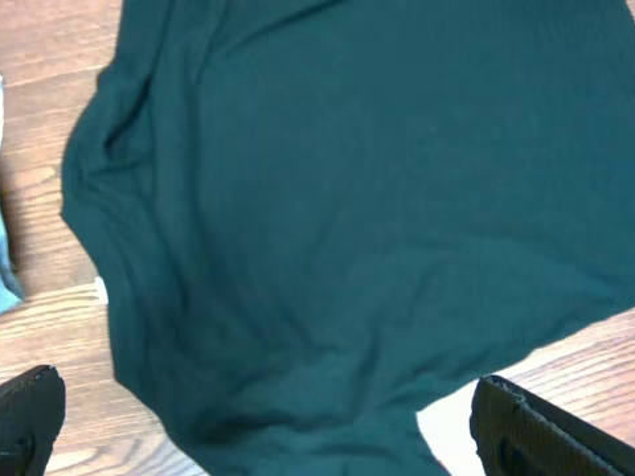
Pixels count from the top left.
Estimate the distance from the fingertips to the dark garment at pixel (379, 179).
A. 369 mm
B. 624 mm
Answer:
A
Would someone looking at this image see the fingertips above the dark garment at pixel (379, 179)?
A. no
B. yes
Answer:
A
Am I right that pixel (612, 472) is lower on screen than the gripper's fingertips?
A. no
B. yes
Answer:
B
